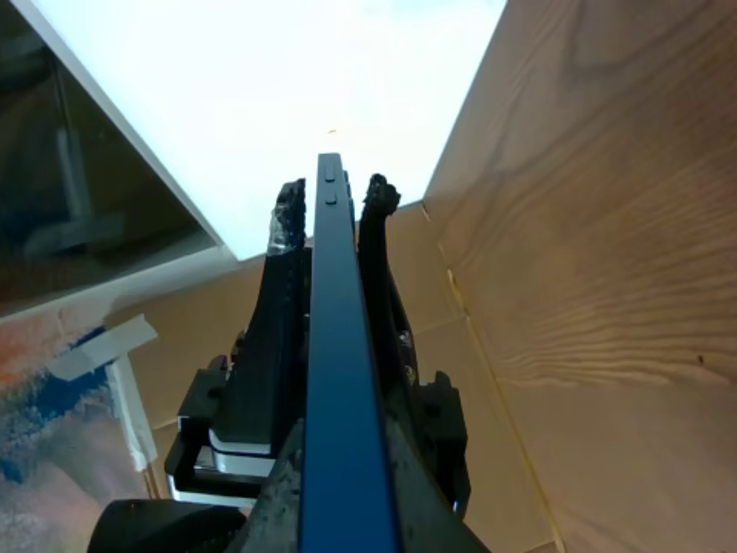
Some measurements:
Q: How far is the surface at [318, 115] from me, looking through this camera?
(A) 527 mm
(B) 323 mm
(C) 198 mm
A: (A) 527 mm
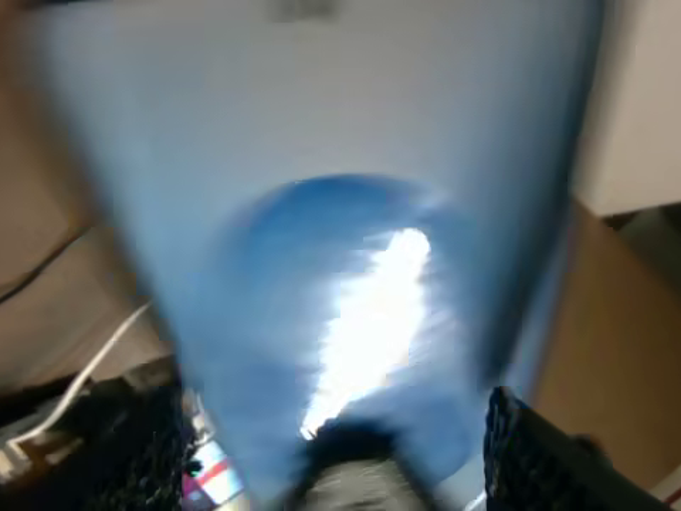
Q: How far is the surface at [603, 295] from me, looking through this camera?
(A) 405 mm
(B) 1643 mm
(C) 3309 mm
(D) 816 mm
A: (D) 816 mm
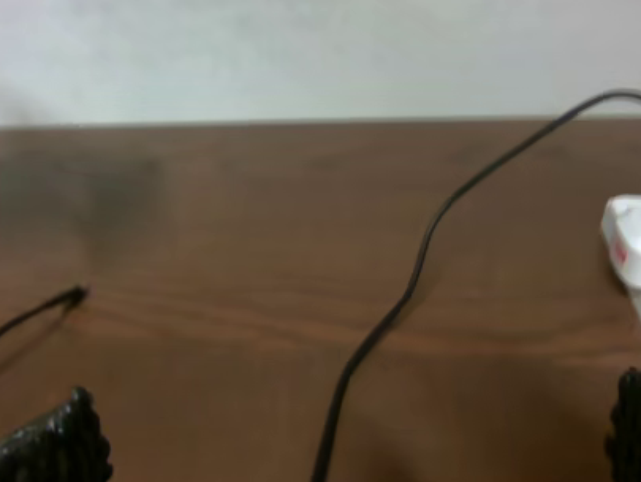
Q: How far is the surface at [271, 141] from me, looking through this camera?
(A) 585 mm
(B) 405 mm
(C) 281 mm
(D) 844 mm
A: (A) 585 mm
